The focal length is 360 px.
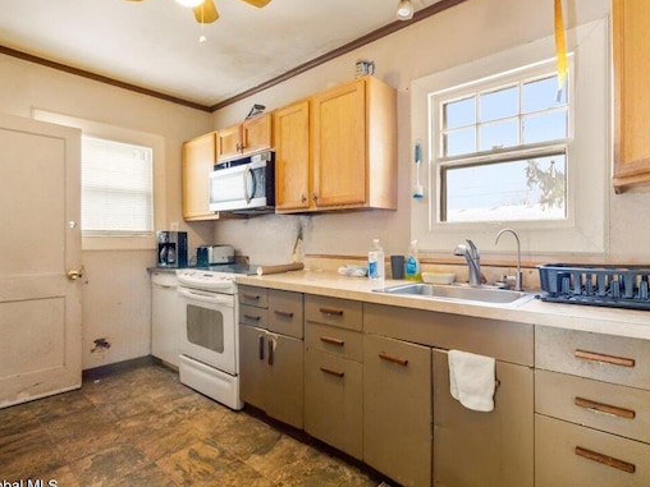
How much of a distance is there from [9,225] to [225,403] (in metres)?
2.04

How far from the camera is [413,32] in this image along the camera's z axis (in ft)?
7.69

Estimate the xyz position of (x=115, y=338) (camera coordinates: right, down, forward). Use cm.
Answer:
(-192, 87, 339)

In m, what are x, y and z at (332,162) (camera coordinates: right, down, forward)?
(0.05, -0.55, 2.43)

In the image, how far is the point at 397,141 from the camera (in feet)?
7.98

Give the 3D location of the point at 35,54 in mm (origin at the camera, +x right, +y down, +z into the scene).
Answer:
(-2290, -1504, 2900)

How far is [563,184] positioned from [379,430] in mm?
1559

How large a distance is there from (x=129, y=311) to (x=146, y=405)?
3.64ft

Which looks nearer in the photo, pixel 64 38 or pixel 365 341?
pixel 365 341

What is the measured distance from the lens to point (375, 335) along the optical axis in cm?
175

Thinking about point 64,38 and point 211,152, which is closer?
point 64,38

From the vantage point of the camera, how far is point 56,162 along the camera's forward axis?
290cm

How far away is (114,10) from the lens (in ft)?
7.64

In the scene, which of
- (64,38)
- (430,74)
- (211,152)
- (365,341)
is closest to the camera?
(365,341)

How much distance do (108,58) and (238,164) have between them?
4.32ft

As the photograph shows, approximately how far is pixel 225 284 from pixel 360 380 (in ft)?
3.98

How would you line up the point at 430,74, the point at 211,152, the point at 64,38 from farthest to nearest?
the point at 211,152 > the point at 64,38 > the point at 430,74

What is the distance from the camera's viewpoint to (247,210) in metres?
3.11

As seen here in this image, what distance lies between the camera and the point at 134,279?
3.51 m

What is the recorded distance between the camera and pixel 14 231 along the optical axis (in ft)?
8.91

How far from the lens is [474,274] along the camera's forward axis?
192cm

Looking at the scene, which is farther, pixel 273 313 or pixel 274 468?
pixel 273 313

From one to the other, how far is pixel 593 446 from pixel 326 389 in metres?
1.19
